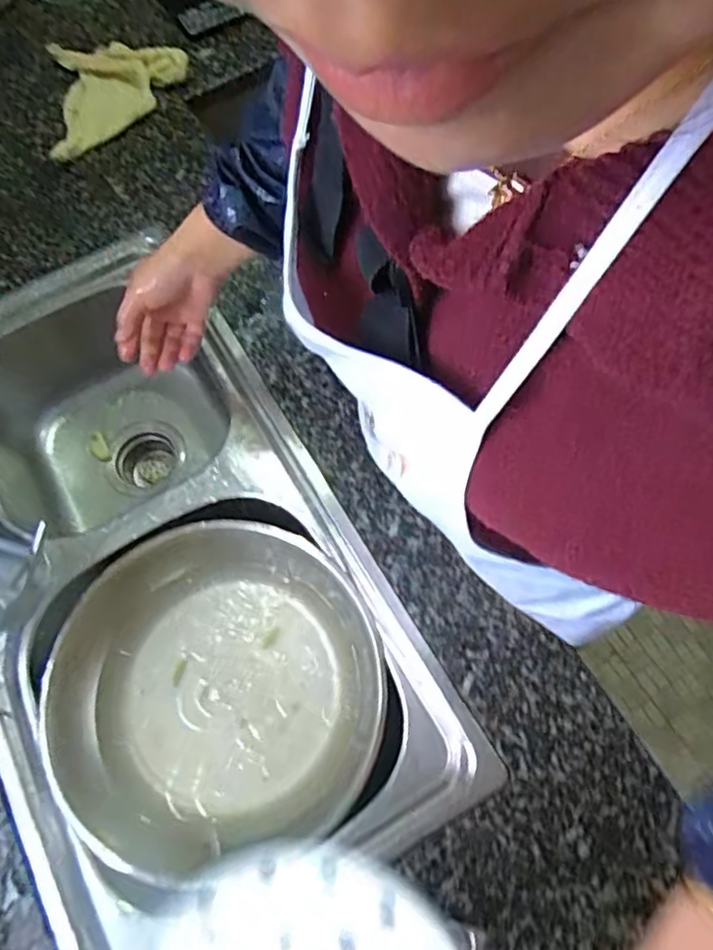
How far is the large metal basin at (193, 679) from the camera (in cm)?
61.4
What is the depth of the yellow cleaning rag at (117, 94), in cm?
82.5
